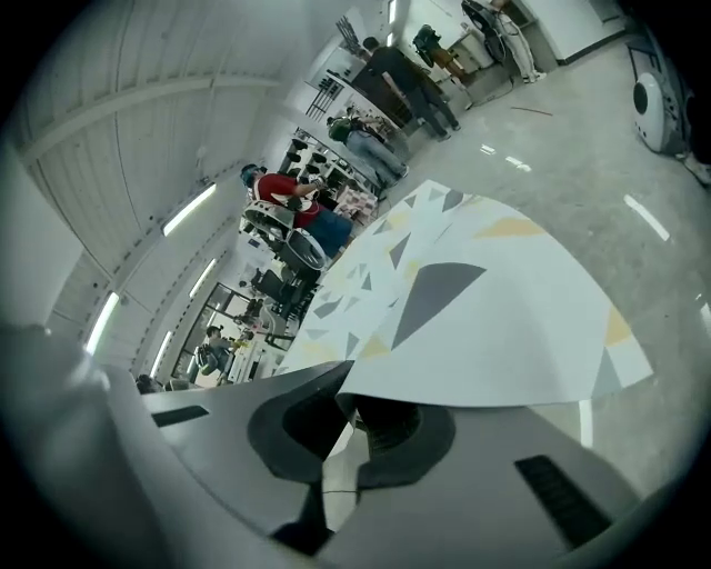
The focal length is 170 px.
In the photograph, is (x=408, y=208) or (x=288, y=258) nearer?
(x=408, y=208)

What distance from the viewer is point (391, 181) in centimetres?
256.0

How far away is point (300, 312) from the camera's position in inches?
118.01

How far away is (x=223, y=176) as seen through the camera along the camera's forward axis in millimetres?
2565

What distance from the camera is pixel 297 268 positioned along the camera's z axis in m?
2.393

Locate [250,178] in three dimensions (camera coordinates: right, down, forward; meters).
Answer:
(-0.987, -0.929, 1.262)

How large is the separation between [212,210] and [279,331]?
138.92 inches

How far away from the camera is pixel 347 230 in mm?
1513

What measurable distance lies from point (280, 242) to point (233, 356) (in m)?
1.528

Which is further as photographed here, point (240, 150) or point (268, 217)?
point (240, 150)

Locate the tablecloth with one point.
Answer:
(489, 323)

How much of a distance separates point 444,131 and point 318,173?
218.0 cm

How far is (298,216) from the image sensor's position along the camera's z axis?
4.404 feet

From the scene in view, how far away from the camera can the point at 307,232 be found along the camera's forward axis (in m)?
1.396

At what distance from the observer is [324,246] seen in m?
1.514

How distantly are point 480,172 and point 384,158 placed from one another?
1.497 metres

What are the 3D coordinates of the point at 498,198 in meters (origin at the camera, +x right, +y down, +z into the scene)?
(1.011, -0.580, 0.930)

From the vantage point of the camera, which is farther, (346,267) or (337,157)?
(337,157)
